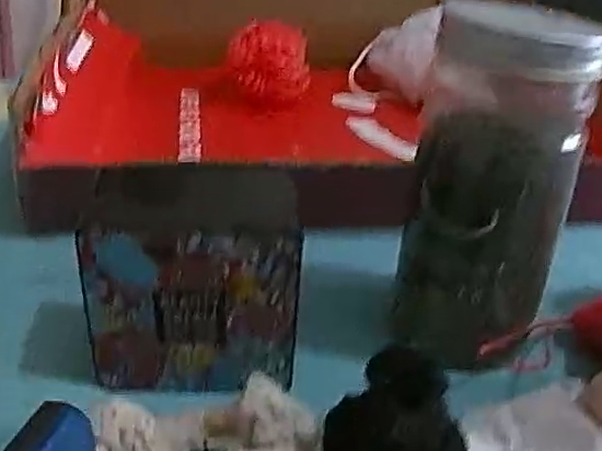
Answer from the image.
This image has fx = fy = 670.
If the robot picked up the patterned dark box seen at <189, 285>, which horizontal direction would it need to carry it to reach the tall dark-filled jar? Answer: Right
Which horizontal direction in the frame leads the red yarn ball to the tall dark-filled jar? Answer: Right
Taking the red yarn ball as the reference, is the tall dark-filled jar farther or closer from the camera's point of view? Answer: Closer
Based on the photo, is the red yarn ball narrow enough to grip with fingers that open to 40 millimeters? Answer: No
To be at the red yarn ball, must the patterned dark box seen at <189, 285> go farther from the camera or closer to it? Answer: Farther
